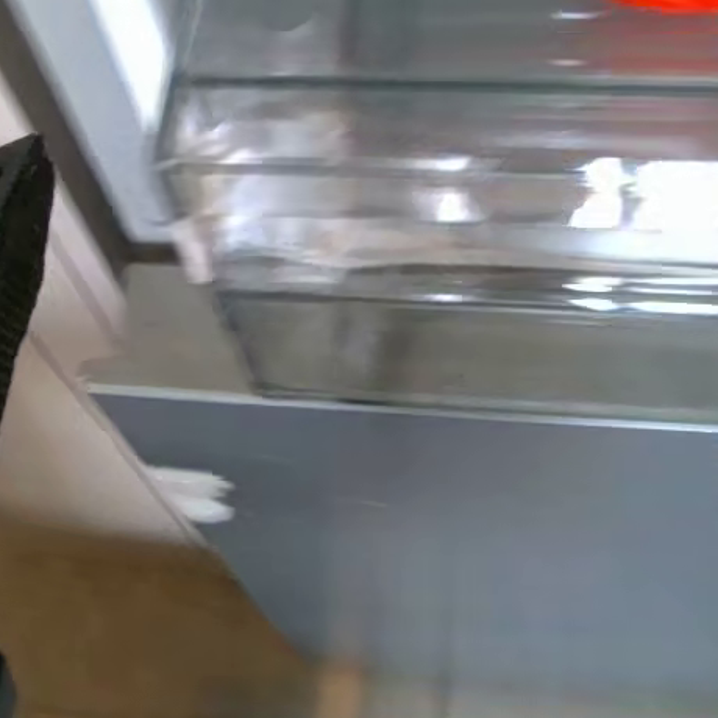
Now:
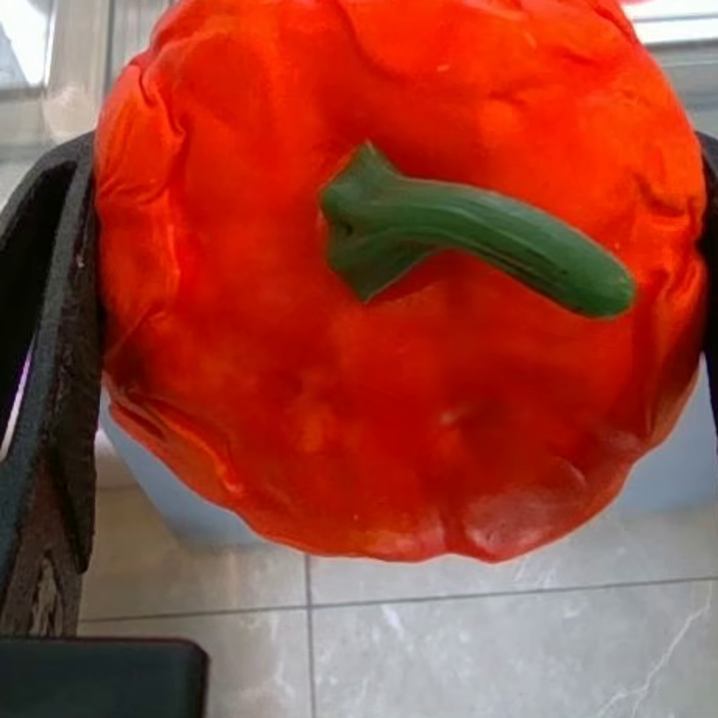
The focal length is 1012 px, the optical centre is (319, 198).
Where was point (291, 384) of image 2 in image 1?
moved
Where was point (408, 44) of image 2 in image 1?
moved
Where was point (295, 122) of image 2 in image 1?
moved
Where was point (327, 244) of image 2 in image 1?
moved
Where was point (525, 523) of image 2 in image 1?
moved
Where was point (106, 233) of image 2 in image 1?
on the gripper
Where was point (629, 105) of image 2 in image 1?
moved
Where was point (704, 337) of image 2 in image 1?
on the gripper
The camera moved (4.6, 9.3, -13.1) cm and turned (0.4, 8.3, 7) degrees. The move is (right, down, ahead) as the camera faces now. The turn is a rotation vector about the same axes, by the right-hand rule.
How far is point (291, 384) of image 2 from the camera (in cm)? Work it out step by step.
Match in image 1: it moved, so can't triangulate
Estimated depth ≈ 9.5 cm
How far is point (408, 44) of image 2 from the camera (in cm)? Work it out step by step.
Match in image 1: it moved, so can't triangulate
Estimated depth ≈ 9.4 cm
